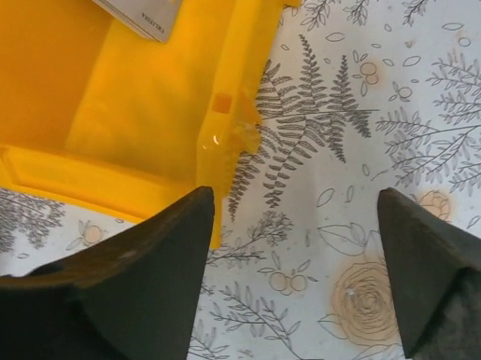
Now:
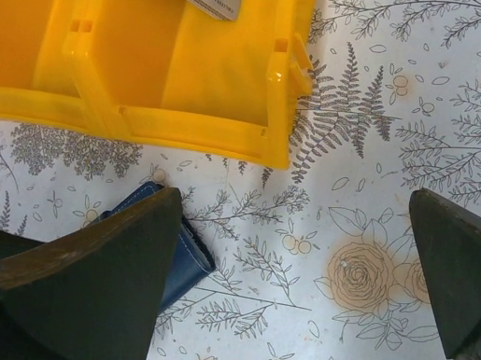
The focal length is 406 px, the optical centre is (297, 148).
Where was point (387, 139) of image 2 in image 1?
[367, 135]
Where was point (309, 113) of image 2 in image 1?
[271, 122]
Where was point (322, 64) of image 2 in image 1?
[275, 64]
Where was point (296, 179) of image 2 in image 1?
[271, 203]
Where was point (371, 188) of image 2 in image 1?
[362, 196]
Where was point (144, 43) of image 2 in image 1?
[46, 67]
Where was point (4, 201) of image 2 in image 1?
out of view
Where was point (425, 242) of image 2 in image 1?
on the gripper
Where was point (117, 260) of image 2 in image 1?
on the gripper
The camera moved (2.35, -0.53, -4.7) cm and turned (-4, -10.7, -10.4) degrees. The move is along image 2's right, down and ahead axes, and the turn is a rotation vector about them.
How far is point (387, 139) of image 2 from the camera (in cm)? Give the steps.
Same point in image 1: (367, 135)
Lens distortion: small
With the camera's turn undone = (367, 135) rotated by (4, 10.7, 10.4) degrees = (453, 126)
Parallax in x = 453 - 387 = 66 px
Pixels from centre = 453 - 297 = 156 px
Depth = (focal length × move right - pixels from centre × move ahead) / parallax = (406 × 2.35 - 156 × (-4.7)) / 66 = (954.1 - (-733.2)) / 66 = 1687.3 / 66 = 25.6 cm
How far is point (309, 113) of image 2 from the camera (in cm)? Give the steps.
Same point in image 1: (271, 122)
Lens distortion: small
With the camera's turn undone = (271, 122) rotated by (4, 10.7, 10.4) degrees = (355, 96)
Parallax in x = 355 - 309 = 46 px
Pixels from centre = 355 - 297 = 58 px
Depth = (focal length × move right - pixels from centre × move ahead) / parallax = (406 × 2.35 - 58 × (-4.7)) / 46 = (954.1 - (-272.6)) / 46 = 1226.7 / 46 = 26.7 cm
